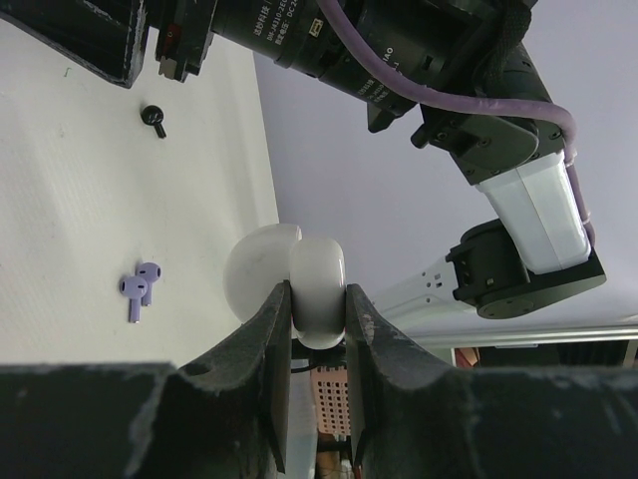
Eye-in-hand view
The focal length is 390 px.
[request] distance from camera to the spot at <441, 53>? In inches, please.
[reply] around 7.2 inches
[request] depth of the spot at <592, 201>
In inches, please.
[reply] around 31.8 inches
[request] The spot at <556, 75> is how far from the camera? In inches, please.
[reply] around 28.3 inches
